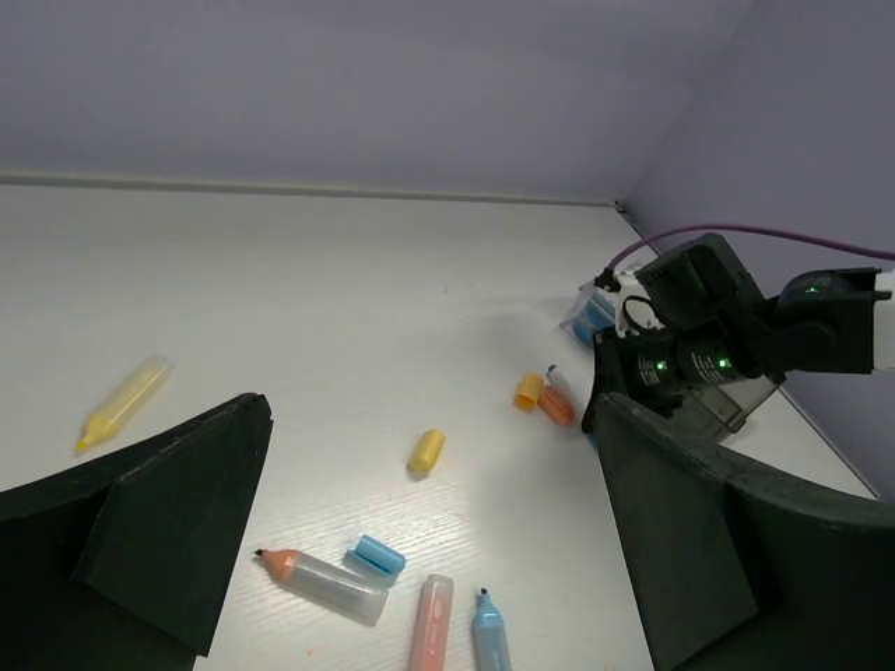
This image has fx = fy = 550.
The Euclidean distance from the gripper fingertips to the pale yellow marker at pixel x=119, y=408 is 38.2 cm.
